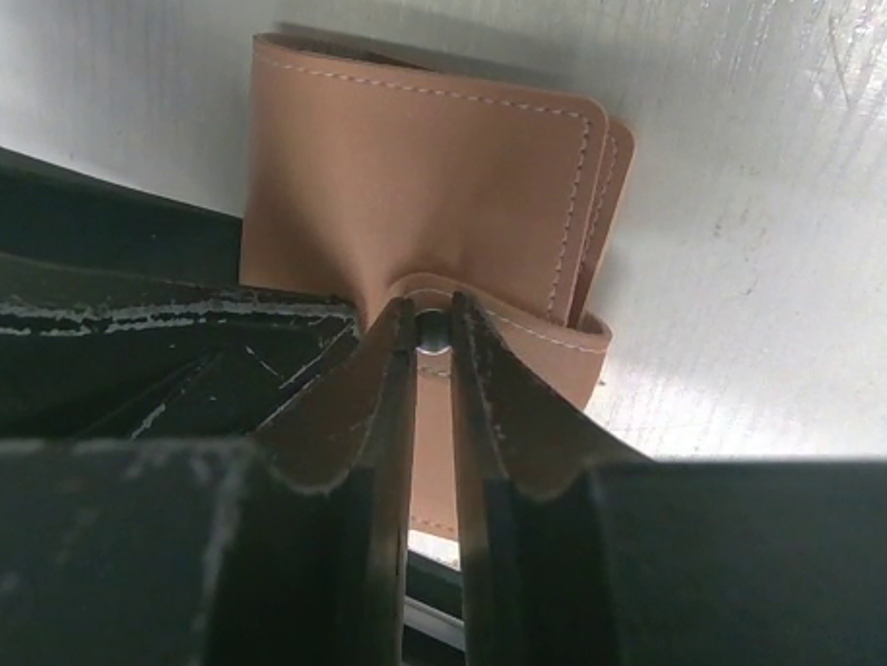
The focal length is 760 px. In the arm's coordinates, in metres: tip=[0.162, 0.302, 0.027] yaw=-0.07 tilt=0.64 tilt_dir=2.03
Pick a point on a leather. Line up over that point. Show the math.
Leather: at (424, 185)
Where the gripper would land: (434, 313)
Offset right in the image ≈ -0.003 m
Offset up in the image ≈ 0.025 m
Image right, in the arm's axes = (cos(yaw), sin(yaw)) = (cos(-0.07), sin(-0.07)) = (0.998, -0.070)
Image up, in the arm's axes = (-sin(yaw), cos(yaw)) = (0.070, 0.998)
Move = offset right × image right + offset up × image up = -0.003 × (0.998, -0.070) + 0.025 × (0.070, 0.998) = (-0.001, 0.025) m
New position = tip + move = (0.162, 0.302) + (-0.001, 0.025) = (0.161, 0.327) m
Distance to move = √((-0.001)² + 0.025²) = 0.025 m
Lined up already (within 0.02 m)? 0.025 ≥ 0.02, so no
